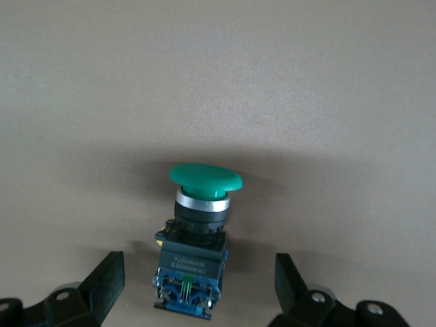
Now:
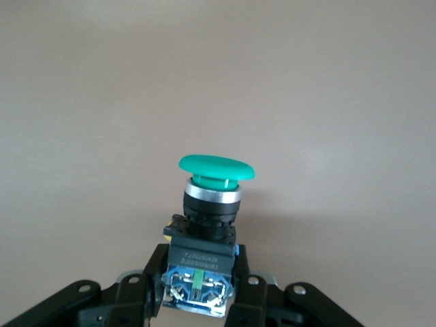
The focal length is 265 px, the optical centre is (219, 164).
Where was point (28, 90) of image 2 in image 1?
out of view
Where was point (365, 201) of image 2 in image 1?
[173, 124]
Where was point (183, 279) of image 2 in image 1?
moved
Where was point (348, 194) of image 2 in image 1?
[148, 109]
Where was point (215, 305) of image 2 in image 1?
moved
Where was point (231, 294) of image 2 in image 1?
moved
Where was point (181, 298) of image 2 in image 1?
moved
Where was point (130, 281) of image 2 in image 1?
on the gripper
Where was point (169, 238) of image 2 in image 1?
moved
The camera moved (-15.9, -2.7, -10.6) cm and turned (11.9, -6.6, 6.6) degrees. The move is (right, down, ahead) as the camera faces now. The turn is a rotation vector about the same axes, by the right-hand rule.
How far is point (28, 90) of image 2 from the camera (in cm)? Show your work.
Match in image 1: out of view, so can't triangulate
Depth by eye ≈ 36.3 cm
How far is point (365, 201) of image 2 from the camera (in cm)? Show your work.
Match in image 1: (173, 124)
Lens distortion: small
With the camera's turn undone = (173, 124) rotated by (-11.9, 6.6, -6.6) degrees = (203, 183)
Shift in x = 203 − 365 = -162 px
Pixels from centre = 203 − 219 = -16 px
Depth = (focal length × move right − pixels from centre × move ahead) / shift = (265 × (-15.9) − (-16) × (-10.6)) / (-162) = (-4213.5 − 169.6) / (-162) = -4383.1 / (-162) = 27.1 cm
